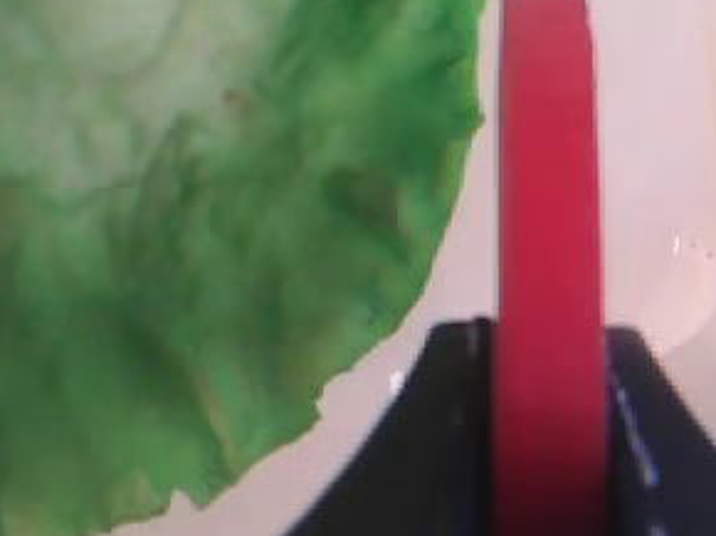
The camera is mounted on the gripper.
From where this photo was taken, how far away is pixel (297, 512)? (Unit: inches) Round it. Roughly 9 inches.
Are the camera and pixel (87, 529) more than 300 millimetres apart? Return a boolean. False
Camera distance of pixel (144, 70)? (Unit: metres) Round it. Roughly 0.16 metres.
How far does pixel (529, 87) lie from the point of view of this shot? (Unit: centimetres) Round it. Roughly 10 centimetres.
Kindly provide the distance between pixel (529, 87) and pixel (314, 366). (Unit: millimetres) Roughly 95 millimetres.
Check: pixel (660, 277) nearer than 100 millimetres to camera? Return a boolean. False
